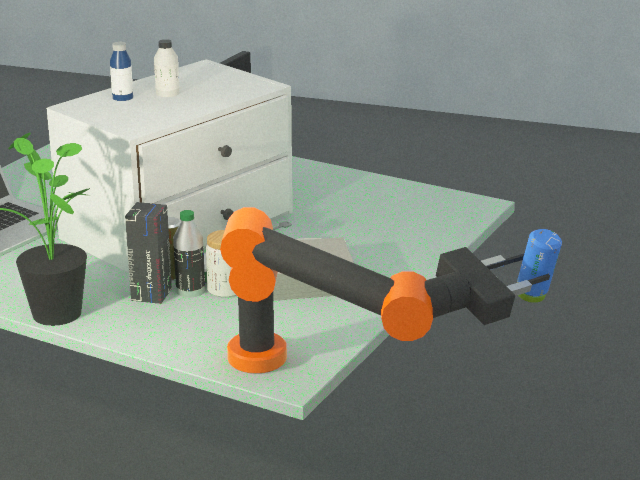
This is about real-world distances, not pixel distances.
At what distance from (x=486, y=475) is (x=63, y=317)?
1.448 meters

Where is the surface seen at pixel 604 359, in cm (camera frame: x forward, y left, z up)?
(425.7, -90.6, -38.0)

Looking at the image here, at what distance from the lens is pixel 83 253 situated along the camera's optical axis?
9.101 ft

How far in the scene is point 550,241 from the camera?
8.062 ft

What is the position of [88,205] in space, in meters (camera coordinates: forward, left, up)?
(3.007, 0.521, 0.078)

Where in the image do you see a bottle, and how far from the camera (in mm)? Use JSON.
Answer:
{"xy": [121, 73], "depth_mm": 3013}

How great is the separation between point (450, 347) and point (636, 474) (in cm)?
83.2

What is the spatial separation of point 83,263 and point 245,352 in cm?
40.4

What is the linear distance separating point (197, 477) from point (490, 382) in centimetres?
99.6

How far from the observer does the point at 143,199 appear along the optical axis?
113.73 inches

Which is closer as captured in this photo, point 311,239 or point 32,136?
point 311,239

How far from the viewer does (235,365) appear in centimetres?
259.6

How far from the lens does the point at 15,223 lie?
3189 mm

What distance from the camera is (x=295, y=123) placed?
20.293 feet

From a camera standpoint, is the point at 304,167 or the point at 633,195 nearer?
the point at 304,167

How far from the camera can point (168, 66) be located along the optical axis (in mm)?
3035

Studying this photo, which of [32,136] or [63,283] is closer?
[63,283]

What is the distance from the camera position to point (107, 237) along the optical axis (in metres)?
2.995
